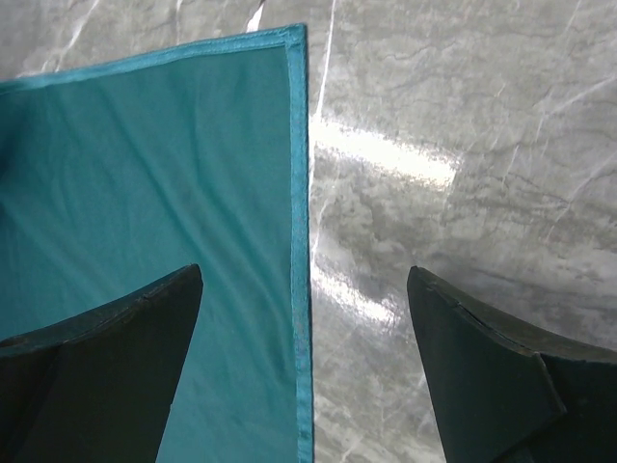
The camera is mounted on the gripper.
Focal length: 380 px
Q: How far does the surface at (151, 390) lie from the point of view of this shot?
A: It's 10.6 cm away.
Q: Judging from the image, how far is the surface at (151, 390) from the surface at (564, 94)?
A: Roughly 16.5 cm in a straight line.
Q: Tell me the distance from the viewpoint to the surface at (191, 288).
A: I'd estimate 13.8 cm.
Q: Who is nearer to the camera, the surface at (87, 236) or the surface at (398, 76)?
A: The surface at (398, 76).
Q: Please compute the straight-line distance between the surface at (87, 236) and the surface at (41, 225).
A: The distance is about 6.5 cm.
Q: Is the separation between the surface at (564, 94) and the camera under 29 cm? Answer yes or no.
A: Yes.
